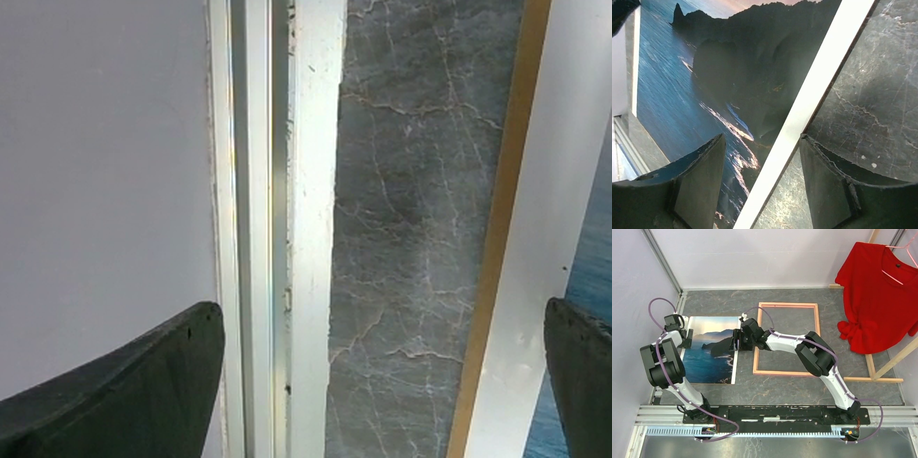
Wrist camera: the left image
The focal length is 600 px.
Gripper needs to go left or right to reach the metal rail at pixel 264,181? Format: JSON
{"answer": "left"}
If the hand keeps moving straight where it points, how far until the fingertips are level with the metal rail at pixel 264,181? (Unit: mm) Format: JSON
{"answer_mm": 73}
